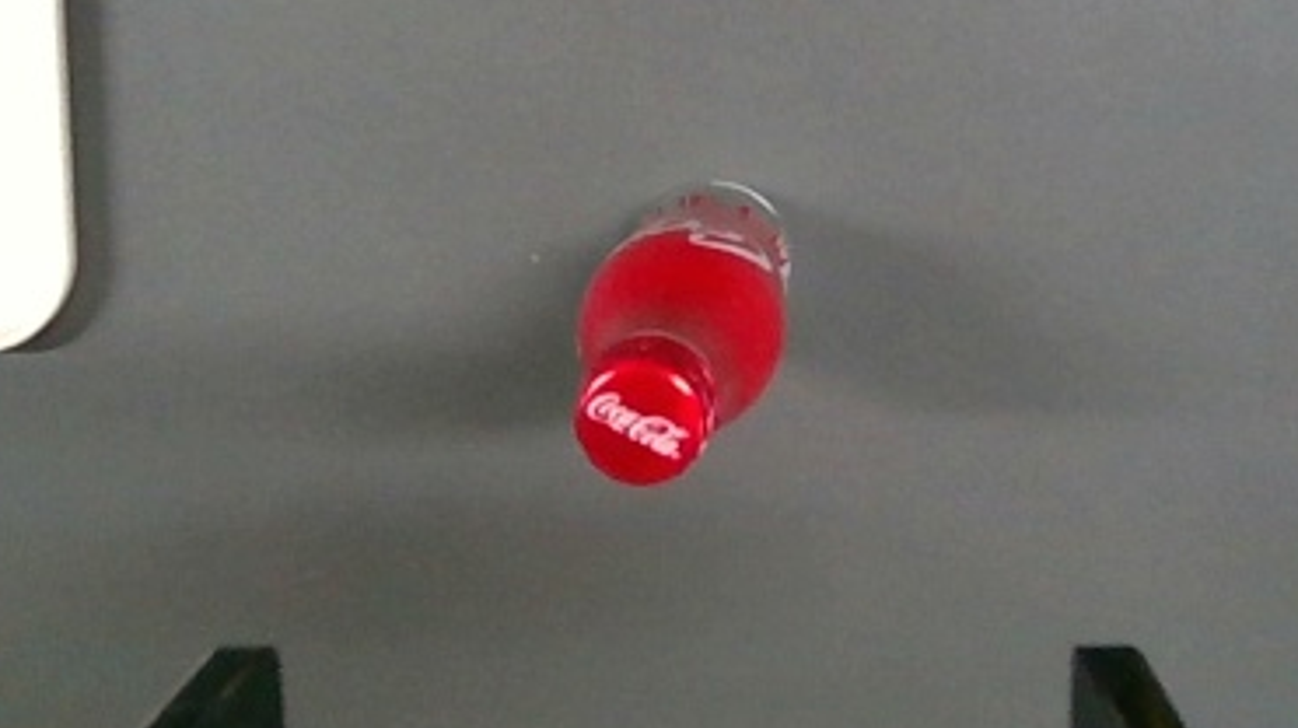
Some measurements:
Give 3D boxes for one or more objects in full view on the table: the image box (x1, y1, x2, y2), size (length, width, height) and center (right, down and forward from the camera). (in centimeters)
- red Coca-Cola bottle: [574, 182, 791, 486]; [4.6, 4.4, 18.8]; [1.4, -2.1, 35.6] cm

